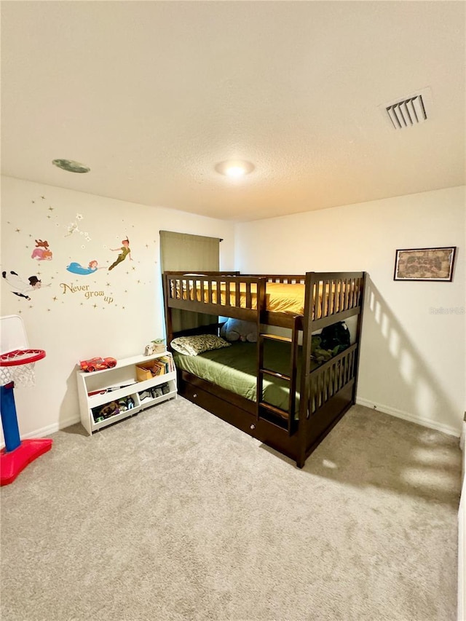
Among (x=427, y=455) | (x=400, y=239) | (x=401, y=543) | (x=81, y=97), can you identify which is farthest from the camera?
(x=400, y=239)

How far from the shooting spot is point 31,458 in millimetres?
2078

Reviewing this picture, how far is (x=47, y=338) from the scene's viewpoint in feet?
7.81

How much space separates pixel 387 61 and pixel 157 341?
3.05 m

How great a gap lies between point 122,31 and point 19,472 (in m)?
2.80

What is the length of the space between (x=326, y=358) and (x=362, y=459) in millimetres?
877

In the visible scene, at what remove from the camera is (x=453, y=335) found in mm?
2387

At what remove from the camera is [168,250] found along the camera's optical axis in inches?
125

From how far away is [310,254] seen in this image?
3.26m

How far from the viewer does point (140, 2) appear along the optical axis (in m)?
0.73

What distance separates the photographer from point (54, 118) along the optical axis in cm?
128

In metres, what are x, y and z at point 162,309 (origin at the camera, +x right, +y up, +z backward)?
(-0.94, 0.01, -3.26)

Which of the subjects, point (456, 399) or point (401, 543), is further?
point (456, 399)

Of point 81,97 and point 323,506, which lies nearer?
point 81,97

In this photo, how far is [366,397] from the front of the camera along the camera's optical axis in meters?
2.97

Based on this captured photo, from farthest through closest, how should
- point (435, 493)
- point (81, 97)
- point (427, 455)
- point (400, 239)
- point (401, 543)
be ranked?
1. point (400, 239)
2. point (427, 455)
3. point (435, 493)
4. point (401, 543)
5. point (81, 97)

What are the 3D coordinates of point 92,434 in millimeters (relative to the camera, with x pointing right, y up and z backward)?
(-1378, -1211, -2420)

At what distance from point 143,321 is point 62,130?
2070mm

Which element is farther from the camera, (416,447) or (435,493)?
(416,447)

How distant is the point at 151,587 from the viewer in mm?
1251

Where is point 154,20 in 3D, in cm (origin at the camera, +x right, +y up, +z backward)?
(-25, 92, -79)

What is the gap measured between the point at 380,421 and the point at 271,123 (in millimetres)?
2910

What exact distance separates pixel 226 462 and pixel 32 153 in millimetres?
2685
